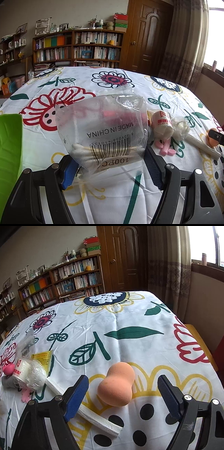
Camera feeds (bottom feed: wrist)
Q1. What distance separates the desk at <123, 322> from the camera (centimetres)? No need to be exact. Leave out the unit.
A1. 23

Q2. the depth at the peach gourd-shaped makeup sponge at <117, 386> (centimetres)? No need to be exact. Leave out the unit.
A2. 10

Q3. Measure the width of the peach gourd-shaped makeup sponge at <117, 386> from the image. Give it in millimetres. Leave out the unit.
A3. 32

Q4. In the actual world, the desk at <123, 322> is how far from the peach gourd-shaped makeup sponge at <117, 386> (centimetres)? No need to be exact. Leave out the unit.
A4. 16

